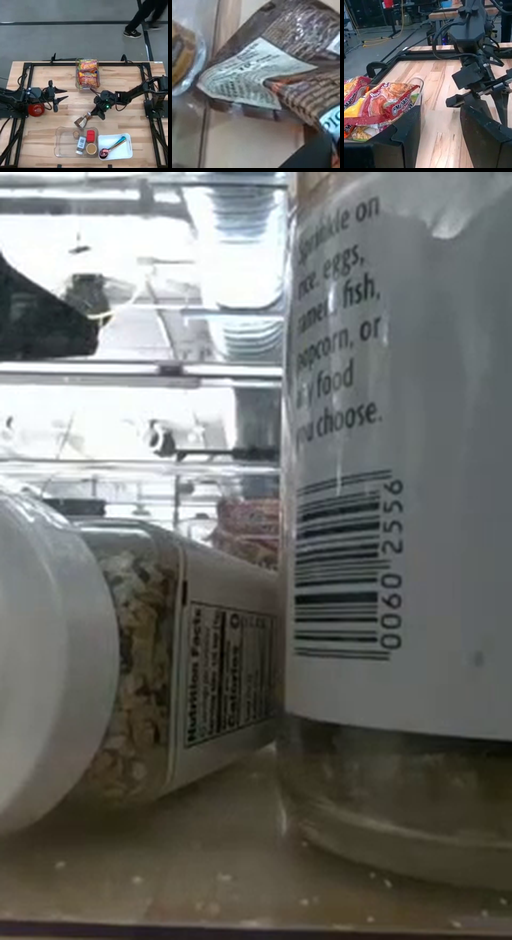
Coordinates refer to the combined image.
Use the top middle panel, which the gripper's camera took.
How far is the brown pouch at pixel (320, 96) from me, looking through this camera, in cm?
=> 12.6 cm
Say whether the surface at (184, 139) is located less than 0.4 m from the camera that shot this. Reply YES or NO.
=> YES
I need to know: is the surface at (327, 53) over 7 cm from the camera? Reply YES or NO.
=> YES
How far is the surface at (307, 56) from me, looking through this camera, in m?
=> 0.146 m
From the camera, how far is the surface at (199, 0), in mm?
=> 277 mm
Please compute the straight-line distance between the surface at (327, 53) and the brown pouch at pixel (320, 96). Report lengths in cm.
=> 2.3 cm
